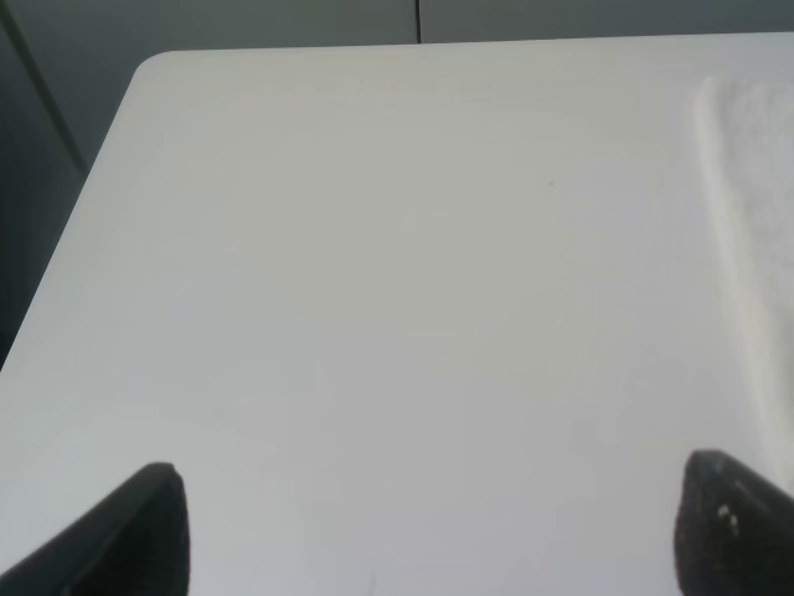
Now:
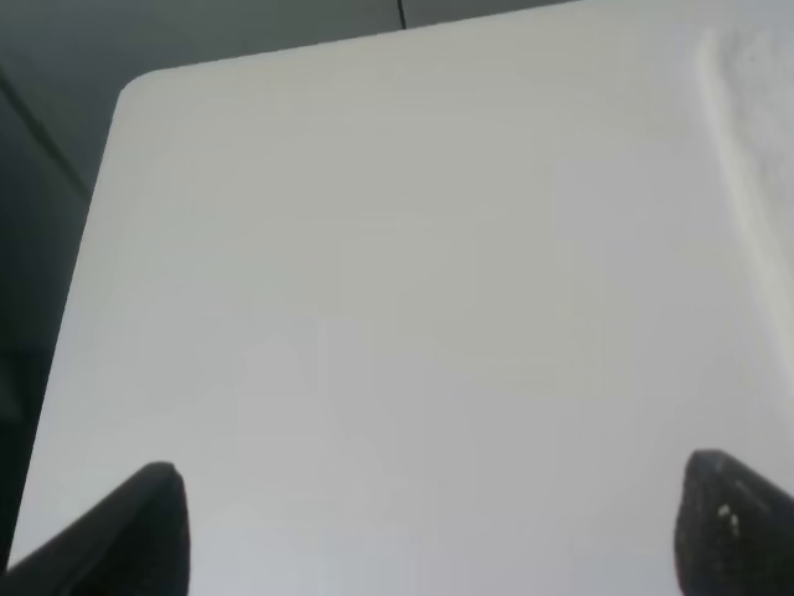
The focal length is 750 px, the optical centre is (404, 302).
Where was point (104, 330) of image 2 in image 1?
[89, 281]
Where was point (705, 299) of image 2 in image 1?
[684, 316]
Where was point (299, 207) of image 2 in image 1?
[299, 190]
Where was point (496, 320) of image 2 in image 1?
[480, 314]
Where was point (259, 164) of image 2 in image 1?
[265, 146]
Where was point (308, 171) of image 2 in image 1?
[311, 158]
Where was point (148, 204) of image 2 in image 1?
[149, 170]
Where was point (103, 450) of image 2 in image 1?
[72, 393]
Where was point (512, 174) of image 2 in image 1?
[510, 183]
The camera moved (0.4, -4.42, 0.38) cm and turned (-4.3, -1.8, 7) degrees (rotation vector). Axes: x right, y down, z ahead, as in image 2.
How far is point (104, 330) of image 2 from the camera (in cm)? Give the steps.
In image 1: (89, 281)
Lens distortion: small
Corrected for the turn = (89, 281) rotated by (4.3, 1.8, -7) degrees = (112, 262)
Shift in y = 262 - 330 = -68 px
Pixels from centre = 262 - 302 = -40 px
Depth = (focal length · move down - pixels from centre · move ahead) / shift = (750 · (-4.42) - (-40) · 0.38) / (-68) = (-3315 - (-15.2)) / (-68) = -3299.8 / (-68) = 48.5 cm
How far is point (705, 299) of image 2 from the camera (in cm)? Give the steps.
In image 1: (684, 316)
Lens distortion: small
Corrected for the turn = (684, 316) rotated by (4.3, 1.8, -7) degrees = (708, 223)
Shift in y = 223 - 299 = -76 px
Pixels from centre = 223 - 302 = -79 px
Depth = (focal length · move down - pixels from centre · move ahead) / shift = (750 · (-4.42) - (-79) · 0.38) / (-76) = (-3315 - (-30.02)) / (-76) = -3284.98 / (-76) = 43.2 cm
